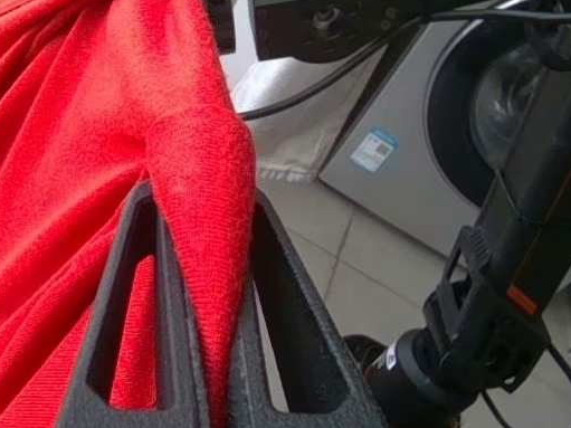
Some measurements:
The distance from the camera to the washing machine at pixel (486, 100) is 64 inches.
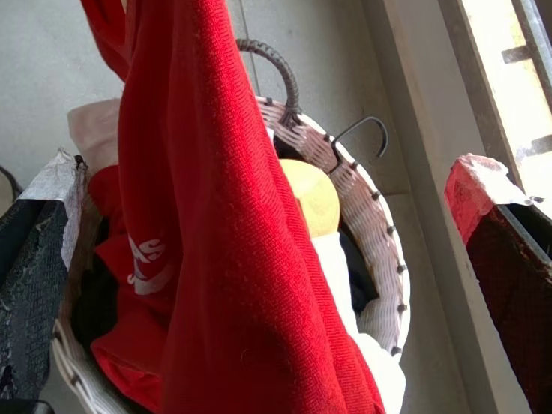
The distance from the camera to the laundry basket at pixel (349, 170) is 21 inches.
